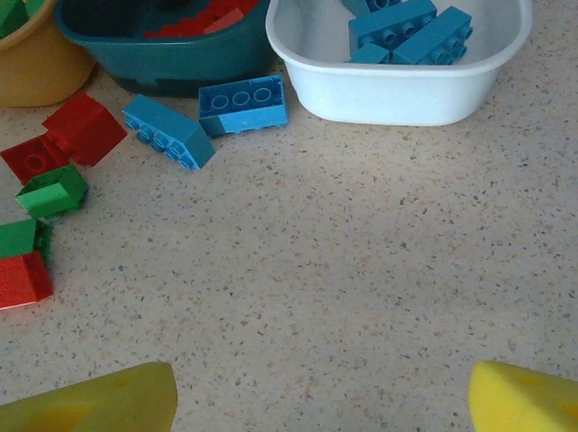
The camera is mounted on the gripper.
Q: The gripper tips — how far from the teal container at x=147, y=66 (mm)? Tell me briefly.
A: Looks like 273 mm.
Q: lateral offset of the long blue brick at x=437, y=44 from the gripper fingers (mm)? Tell me briefly.
A: Best guess: 83 mm right.
Q: How far to the side of the end effector does the orange-yellow container at x=44, y=68 lie (mm)? Tell me briefly.
A: 212 mm left, roughly.
Q: How far does the hand have to reach forward to get level with the orange-yellow container at x=44, y=68 (mm)? Tell me briefly.
A: I'd say 253 mm.
